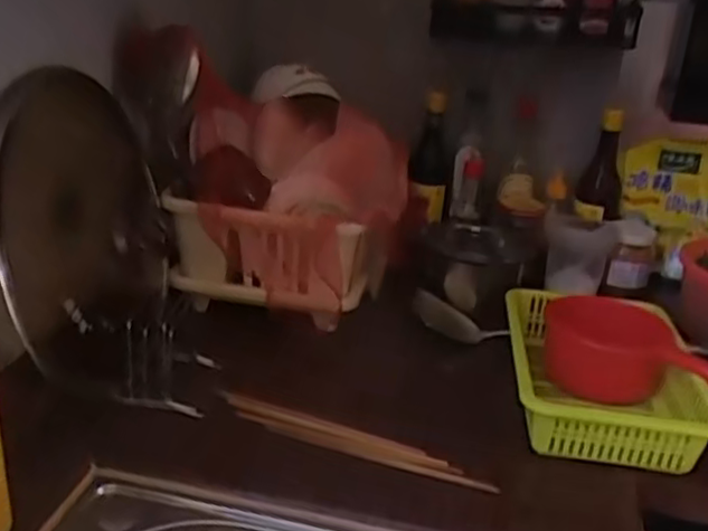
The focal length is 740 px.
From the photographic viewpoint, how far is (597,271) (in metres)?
1.156

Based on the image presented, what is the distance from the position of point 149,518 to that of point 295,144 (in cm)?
63.3

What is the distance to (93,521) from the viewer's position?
654mm

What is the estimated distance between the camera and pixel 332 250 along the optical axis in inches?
35.59

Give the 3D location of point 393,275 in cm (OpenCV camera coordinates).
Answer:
(5.5, 1.4, 104.7)

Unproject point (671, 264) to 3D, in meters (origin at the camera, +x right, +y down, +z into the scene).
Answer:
(0.509, -0.002, 1.198)

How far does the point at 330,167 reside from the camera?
1.094 m

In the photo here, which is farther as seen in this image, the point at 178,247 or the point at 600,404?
the point at 178,247

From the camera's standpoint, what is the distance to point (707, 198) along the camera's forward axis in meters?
1.150

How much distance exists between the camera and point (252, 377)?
100.0cm

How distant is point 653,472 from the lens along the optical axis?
74.1 cm

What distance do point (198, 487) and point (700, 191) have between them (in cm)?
88.9

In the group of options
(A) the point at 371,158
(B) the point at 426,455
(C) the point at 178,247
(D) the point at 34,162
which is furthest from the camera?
(A) the point at 371,158

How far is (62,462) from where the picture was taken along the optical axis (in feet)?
2.286

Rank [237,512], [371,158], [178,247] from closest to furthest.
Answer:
[237,512], [178,247], [371,158]

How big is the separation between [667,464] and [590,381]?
5.21 inches

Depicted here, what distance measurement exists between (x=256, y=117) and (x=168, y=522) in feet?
1.966

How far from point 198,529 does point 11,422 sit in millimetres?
204

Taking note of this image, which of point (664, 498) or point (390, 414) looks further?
point (390, 414)

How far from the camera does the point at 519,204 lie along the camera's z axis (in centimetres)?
116.4

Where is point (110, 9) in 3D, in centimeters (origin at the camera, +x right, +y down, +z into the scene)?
(-25.0, -26.3, 75.1)

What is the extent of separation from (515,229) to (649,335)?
0.330m
